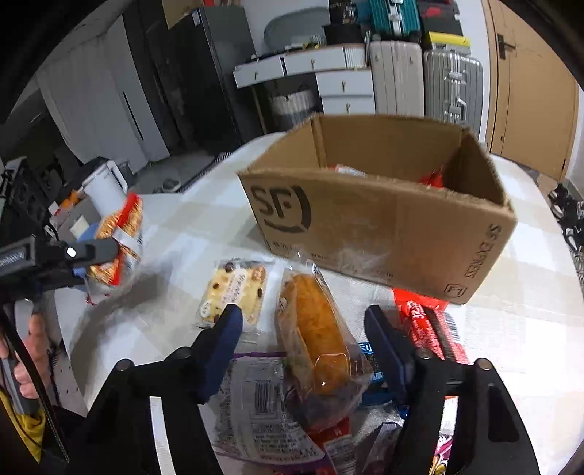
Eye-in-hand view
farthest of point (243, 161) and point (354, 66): point (354, 66)
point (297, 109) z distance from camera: 1411mm
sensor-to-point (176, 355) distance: 67mm
